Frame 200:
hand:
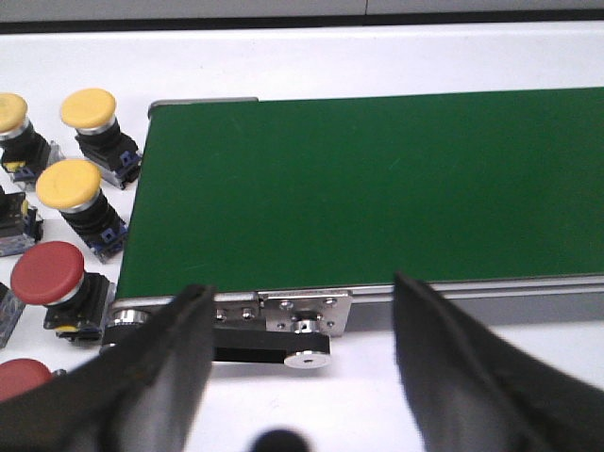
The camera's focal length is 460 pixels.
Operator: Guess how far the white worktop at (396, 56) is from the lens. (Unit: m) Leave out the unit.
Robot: 0.466
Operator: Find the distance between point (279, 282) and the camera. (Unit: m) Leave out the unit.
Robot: 0.255
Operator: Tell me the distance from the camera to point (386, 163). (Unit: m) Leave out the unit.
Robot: 0.301
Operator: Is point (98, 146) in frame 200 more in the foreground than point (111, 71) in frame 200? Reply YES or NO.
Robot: YES
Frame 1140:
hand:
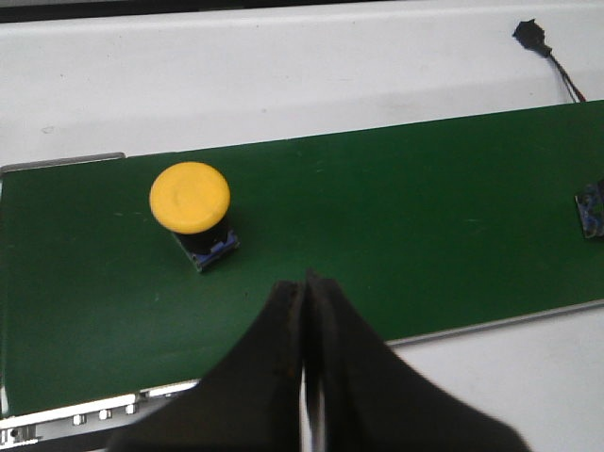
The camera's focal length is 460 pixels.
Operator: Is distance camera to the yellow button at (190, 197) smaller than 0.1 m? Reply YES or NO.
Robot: NO
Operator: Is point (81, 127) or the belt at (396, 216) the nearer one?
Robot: belt at (396, 216)
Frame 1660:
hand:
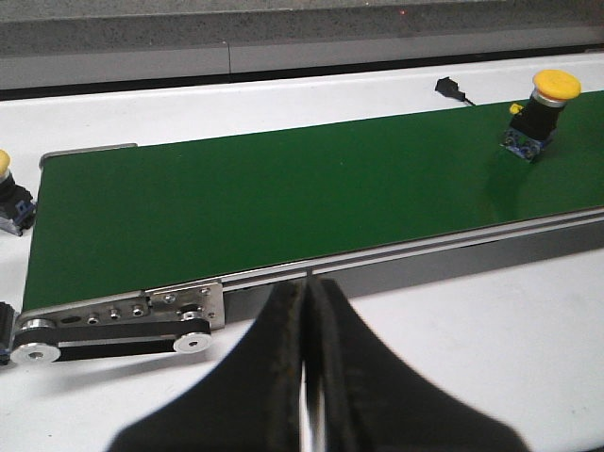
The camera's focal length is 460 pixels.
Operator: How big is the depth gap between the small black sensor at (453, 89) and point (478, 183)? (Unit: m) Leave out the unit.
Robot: 0.200
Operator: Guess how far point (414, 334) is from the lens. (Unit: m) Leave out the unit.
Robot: 0.381
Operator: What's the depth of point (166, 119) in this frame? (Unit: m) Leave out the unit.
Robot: 0.540
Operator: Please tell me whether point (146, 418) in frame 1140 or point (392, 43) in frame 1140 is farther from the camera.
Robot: point (392, 43) in frame 1140
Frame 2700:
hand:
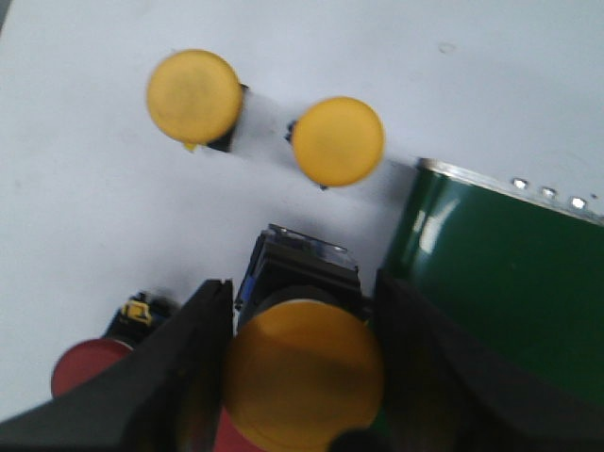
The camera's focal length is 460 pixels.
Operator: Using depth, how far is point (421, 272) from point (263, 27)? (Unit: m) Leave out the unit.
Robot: 0.158
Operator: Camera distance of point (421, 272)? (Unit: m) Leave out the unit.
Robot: 0.200
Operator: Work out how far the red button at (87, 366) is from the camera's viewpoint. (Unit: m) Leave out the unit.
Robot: 0.194
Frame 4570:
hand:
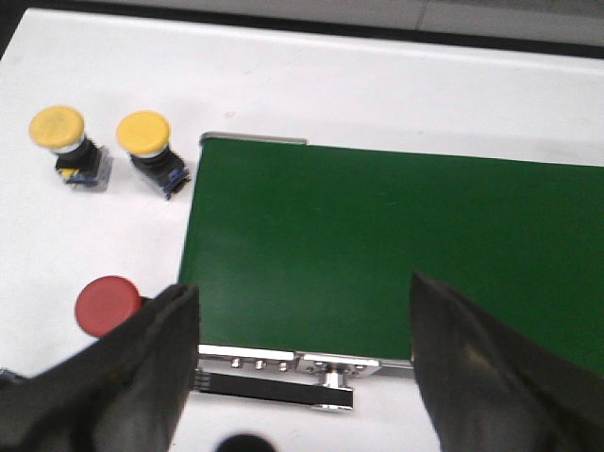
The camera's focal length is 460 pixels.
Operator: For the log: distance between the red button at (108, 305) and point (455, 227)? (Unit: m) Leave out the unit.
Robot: 0.227
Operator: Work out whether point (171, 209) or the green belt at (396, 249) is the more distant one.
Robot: point (171, 209)
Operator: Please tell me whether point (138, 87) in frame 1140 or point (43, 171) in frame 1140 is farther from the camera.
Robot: point (138, 87) in frame 1140
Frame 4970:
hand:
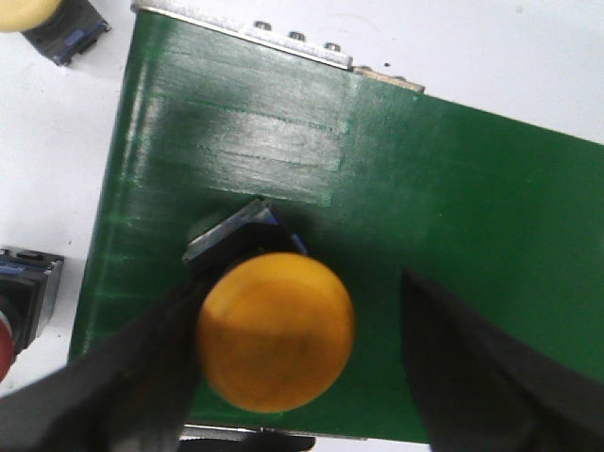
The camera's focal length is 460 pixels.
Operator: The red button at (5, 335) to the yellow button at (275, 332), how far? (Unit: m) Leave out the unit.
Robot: 0.118
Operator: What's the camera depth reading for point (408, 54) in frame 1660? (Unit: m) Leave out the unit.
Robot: 0.634
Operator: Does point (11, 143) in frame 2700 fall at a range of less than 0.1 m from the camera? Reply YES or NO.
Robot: NO
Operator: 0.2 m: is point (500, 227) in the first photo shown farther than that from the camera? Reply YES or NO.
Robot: YES
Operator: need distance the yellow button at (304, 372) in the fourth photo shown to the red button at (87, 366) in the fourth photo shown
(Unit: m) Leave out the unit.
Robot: 0.130
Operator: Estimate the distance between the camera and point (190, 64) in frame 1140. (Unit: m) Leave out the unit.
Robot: 0.421
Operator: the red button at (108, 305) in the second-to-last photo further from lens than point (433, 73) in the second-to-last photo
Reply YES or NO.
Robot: NO
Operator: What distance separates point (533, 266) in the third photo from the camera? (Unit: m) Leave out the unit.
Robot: 0.431
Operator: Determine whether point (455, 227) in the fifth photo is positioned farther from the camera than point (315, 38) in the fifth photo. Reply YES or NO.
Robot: NO
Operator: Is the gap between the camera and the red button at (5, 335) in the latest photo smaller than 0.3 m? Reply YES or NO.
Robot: YES
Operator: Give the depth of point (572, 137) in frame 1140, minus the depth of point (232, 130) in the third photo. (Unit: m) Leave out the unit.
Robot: -0.190
